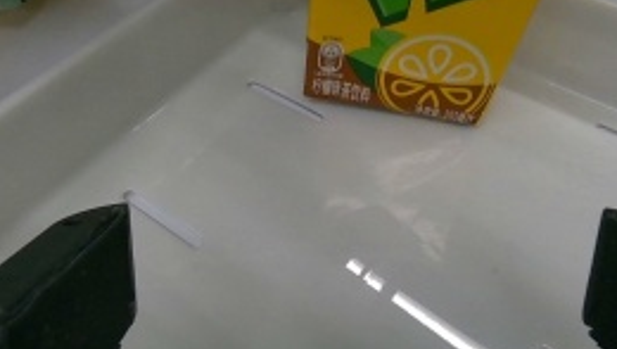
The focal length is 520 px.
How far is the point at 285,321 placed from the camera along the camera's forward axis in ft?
0.473

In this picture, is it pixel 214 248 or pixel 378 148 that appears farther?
pixel 378 148

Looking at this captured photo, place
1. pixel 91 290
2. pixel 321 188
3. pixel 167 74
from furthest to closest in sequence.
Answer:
pixel 167 74 → pixel 321 188 → pixel 91 290

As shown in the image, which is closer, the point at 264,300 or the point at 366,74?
the point at 264,300

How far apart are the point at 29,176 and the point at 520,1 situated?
0.509ft

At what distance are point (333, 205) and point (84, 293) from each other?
0.101 m

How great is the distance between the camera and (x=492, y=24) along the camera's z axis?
0.496 ft

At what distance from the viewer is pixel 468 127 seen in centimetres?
18.3

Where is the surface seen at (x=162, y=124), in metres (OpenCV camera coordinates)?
(-0.053, -0.018, 0.189)

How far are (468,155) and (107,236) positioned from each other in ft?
0.424

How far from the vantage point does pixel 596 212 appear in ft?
0.527

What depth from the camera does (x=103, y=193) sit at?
172 mm

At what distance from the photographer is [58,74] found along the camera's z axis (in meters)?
0.155

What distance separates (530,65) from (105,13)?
0.592ft

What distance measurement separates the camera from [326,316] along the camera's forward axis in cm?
14.5

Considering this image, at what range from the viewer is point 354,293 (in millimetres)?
148

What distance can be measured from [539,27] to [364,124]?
71 millimetres

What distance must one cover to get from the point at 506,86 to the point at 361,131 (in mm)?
59

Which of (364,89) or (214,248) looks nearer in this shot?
(214,248)

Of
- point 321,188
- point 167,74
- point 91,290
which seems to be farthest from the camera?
point 167,74

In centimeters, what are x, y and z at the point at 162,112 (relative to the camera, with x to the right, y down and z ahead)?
(-5.4, -2.3, 19.2)

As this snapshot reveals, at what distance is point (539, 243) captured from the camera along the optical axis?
0.155m

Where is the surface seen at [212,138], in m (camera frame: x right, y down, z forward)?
(-0.034, -0.013, 0.184)
